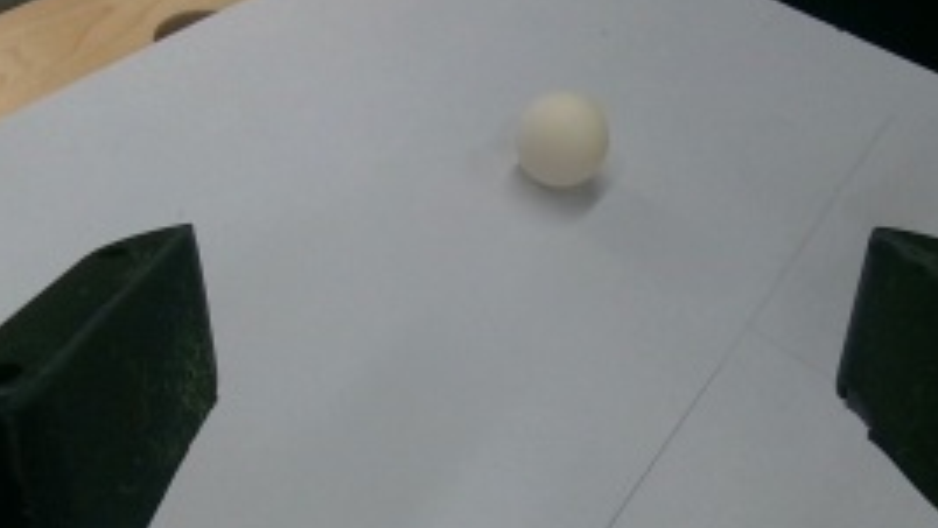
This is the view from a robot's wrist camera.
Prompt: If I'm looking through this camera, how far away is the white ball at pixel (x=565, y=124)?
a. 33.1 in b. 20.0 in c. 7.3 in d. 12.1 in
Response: d.

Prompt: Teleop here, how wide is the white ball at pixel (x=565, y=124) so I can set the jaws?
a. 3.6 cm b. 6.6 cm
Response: a.

